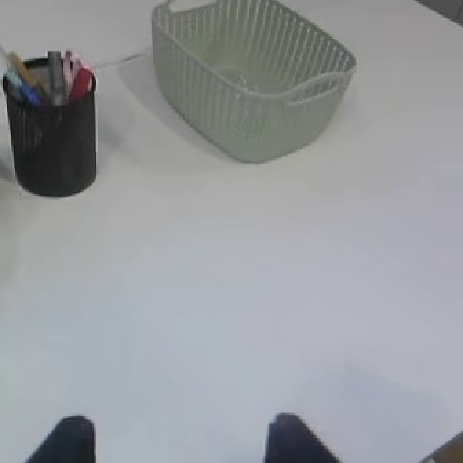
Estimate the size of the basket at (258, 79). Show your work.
Real size ≈ 22.3 cm
Edge pixels: (153, 11), (325, 125)
Apparent size = √((325 - 153)² + (125 - 11)²) = 206 px
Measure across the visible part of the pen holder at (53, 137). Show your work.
Real size ≈ 7.6 cm
Edge pixels: (11, 137), (95, 137)
Apparent size = 95 - 11 = 84 px
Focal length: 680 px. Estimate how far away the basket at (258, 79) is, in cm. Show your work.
Distance from the camera = focal length × real size / apparent size = 680 × 22.3 / 206 = 73.6 cm
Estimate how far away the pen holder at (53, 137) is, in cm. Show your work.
Distance from the camera = focal length × real size / apparent size = 680 × 7.6 / 84 = 61.5 cm
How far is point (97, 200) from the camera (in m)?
0.65
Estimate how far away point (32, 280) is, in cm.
57.9
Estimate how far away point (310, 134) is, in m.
0.72
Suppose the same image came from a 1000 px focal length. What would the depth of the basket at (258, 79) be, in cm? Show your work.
Distance from the camera = focal length × real size / apparent size = 1000 × 22.3 / 206 = 108.3 cm
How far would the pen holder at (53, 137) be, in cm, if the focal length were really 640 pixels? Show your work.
Distance from the camera = focal length × real size / apparent size = 640 × 7.6 / 84 = 57.9 cm
